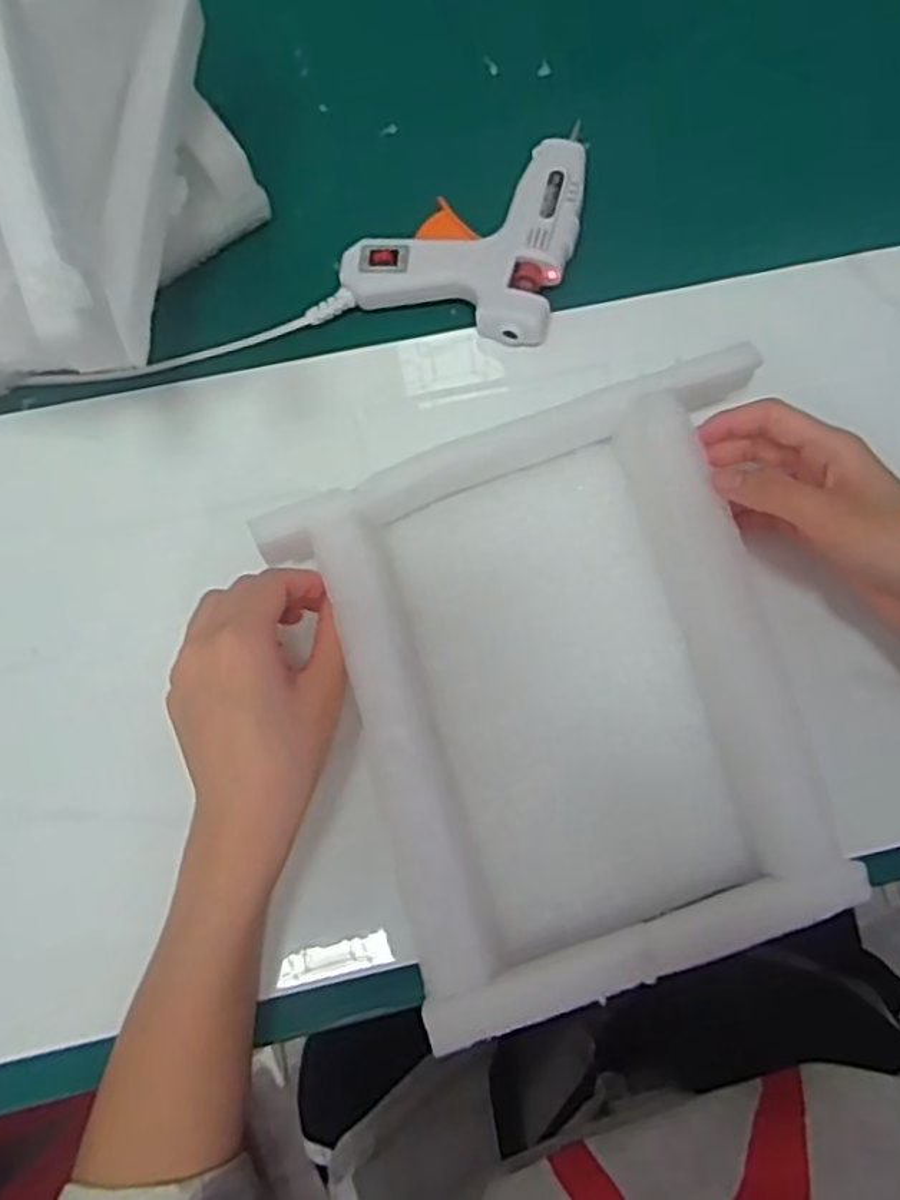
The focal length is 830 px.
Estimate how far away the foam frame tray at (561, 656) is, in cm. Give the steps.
Endpoints: (500, 424), (688, 966)
Actual span ≈ 24.5 cm
Span in the image = sqrt((688 - 500)^2 + (966 - 424)^2) = 574 px
Depth = focal length * actual span / span in the image = 830 * 24.5 / 574 = 35.4 cm
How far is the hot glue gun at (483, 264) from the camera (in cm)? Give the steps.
Endpoints: (340, 287), (586, 152)
Actual span ≈ 15.0 cm
Span in the image = sqrt((586 - 340)^2 + (287 - 152)^2) = 281 px
Depth = focal length * actual span / span in the image = 830 * 15.0 / 281 = 44.3 cm
